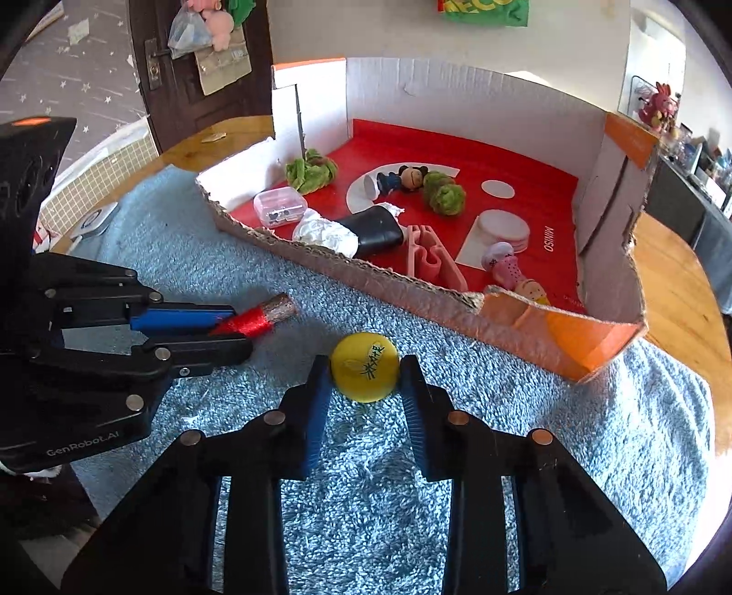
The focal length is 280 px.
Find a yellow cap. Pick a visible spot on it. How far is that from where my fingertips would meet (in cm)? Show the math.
Where the fingertips would meet: pixel (366, 371), depth ≈ 12.9 cm
Yellow cap: pixel (365, 373), depth ≈ 11.1 cm
Ahead = object depth − fingertip depth = 11.1 − 12.9 = -1.8 cm
Right of the fingertips ≈ 0.0 cm
Down from the fingertips ≈ -0.4 cm
Straight-line distance = √(ahead² + right² + down²) = √((-1.8)² + 0.0² + (-0.4)²) = 1.8 cm
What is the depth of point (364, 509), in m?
0.087
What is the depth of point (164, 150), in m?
0.950
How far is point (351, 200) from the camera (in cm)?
21.9
